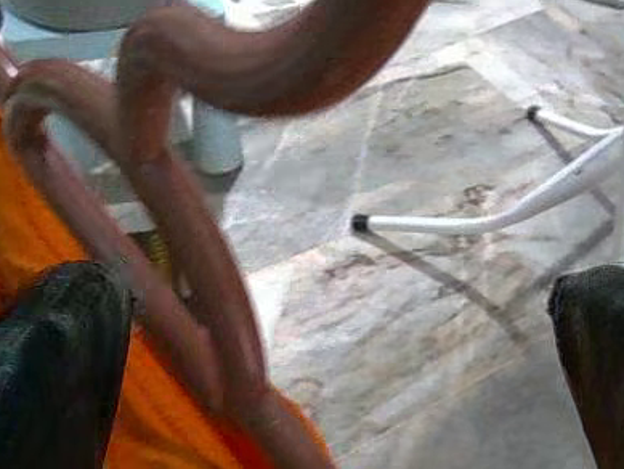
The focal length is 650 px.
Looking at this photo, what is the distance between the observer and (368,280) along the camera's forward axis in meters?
0.970

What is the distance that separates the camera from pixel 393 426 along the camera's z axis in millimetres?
831

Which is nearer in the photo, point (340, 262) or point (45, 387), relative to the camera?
point (45, 387)

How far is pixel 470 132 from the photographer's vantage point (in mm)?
1198

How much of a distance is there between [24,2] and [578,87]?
3.352 feet

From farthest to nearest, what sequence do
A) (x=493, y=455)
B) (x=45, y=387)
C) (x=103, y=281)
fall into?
(x=493, y=455) > (x=103, y=281) > (x=45, y=387)

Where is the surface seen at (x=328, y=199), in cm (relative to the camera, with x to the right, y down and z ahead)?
(2.6, -5.4, 105.9)

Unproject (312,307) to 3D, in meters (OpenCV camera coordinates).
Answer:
(0.000, 0.106, 0.932)

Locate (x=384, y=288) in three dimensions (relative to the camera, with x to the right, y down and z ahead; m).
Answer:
(0.107, 0.081, 0.964)

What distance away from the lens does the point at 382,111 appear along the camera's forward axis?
1.206 meters

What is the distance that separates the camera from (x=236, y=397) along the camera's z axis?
0.445 feet

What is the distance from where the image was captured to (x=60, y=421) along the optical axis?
0.237ft

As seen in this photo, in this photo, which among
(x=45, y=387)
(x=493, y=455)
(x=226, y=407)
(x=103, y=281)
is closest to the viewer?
(x=45, y=387)

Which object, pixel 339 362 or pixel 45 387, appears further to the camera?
pixel 339 362

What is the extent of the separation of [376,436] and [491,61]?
850 millimetres

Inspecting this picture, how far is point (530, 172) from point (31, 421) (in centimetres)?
116.7

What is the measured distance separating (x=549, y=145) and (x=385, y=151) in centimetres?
31.6

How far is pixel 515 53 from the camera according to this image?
136.9cm

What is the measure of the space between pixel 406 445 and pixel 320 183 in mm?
454

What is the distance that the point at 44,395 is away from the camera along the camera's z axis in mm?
69

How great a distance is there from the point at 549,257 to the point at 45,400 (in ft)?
3.442

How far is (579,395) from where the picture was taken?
3.66 inches
